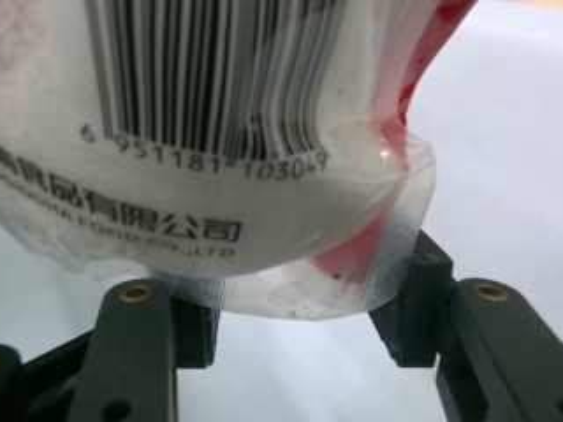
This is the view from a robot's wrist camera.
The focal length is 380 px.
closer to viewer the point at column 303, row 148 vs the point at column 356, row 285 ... the point at column 303, row 148
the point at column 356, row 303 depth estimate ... 7.8 cm
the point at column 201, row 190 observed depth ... 5.5 cm
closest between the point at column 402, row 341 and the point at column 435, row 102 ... the point at column 402, row 341
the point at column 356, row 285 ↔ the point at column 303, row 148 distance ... 3.4 cm
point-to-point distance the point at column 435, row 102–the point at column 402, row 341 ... 24.3 cm
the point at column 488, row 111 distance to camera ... 26.6 cm
